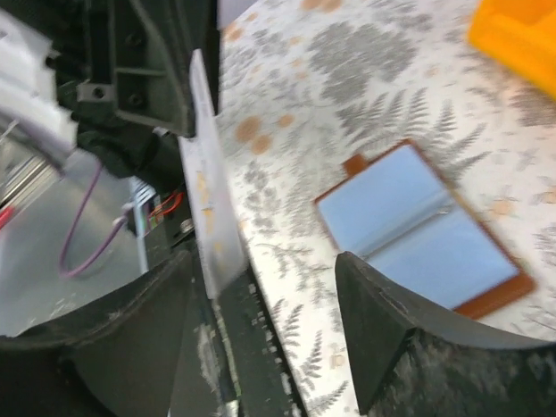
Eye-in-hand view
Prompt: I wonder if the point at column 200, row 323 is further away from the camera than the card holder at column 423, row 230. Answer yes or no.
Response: Yes

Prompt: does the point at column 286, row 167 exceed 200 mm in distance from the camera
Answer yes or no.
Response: Yes

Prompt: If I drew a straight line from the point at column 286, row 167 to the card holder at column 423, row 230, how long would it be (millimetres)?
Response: 167

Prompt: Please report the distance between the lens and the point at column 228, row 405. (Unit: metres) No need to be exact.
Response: 0.32

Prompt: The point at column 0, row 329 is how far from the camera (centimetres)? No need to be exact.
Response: 57

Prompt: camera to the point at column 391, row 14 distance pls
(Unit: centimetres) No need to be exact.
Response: 44

